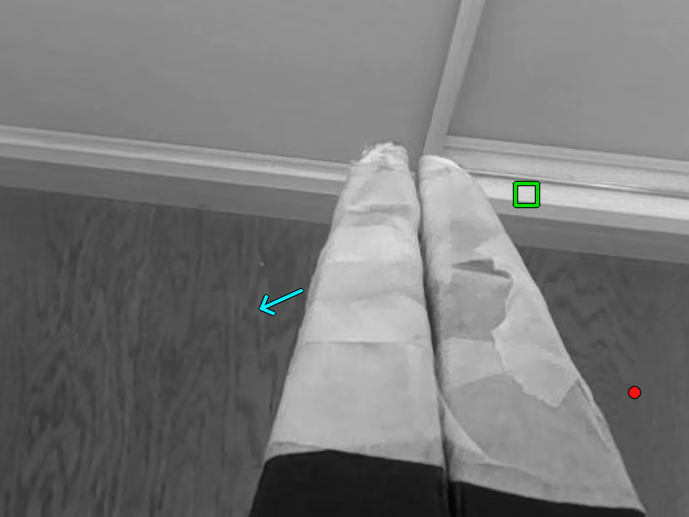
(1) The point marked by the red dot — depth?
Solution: It's 72.8 cm away.
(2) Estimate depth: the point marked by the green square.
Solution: It's 72.1 cm away.
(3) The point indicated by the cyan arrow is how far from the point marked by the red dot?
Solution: My estimate is 33.1 cm.
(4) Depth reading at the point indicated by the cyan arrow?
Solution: Approximately 73.9 cm.
